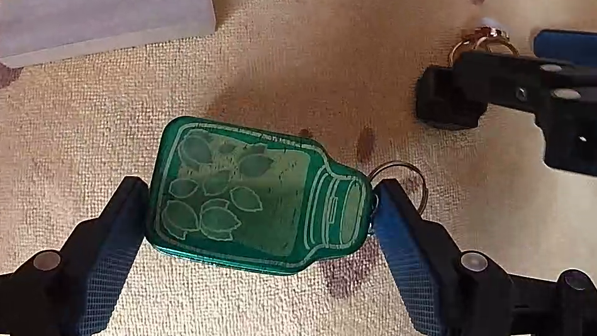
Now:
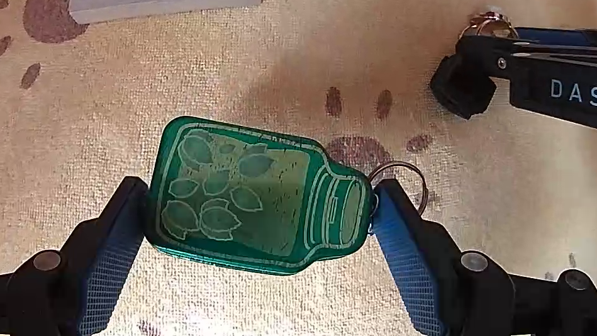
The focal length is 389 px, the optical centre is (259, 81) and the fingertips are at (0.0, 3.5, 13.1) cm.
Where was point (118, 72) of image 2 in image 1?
[56, 125]
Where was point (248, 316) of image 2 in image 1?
out of view
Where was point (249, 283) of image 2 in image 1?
out of view
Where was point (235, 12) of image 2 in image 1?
[185, 45]
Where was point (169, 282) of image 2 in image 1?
out of view
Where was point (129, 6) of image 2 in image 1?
[61, 48]
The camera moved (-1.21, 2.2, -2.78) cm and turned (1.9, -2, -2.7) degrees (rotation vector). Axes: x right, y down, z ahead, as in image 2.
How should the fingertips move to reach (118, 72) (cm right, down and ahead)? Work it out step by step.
In image 1: (56, 125)
Lens distortion: significant, but it mostly cancels in the depth
With the camera's turn undone = (56, 125) rotated by (-1.9, 2, 2.7) degrees = (70, 128)
Parallax in y = 128 - 72 = 56 px
Pixels from centre = 128 - 81 = 47 px
Depth = (focal length × move down - pixels from centre × move ahead) / parallax = (389 × 2.2 - 47 × (-2.78)) / 56 = (855.8 - (-130.66)) / 56 = 986.46 / 56 = 17.6 cm
Right of the camera ≈ -6.7 cm
Down from the camera ≈ -0.4 cm
Offset = (right, down, depth) - fingertips = (-6.7, -0.4, 17.6) - (0.0, 3.5, 13.1) = (-6.7, -3.9, 4.5) cm
Would the fingertips close on that exact spot? no
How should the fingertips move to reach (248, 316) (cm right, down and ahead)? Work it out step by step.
In image 1: out of view, so can't triangulate
Depth by eye ≈ 14.2 cm
Right of the camera ≈ -0.5 cm
Down from the camera ≈ 9.9 cm
Offset = (right, down, depth) - fingertips = (-0.5, 9.9, 14.2) - (0.0, 3.5, 13.1) = (-0.5, 6.4, 1.1) cm
Would the fingertips close on that exact spot? no
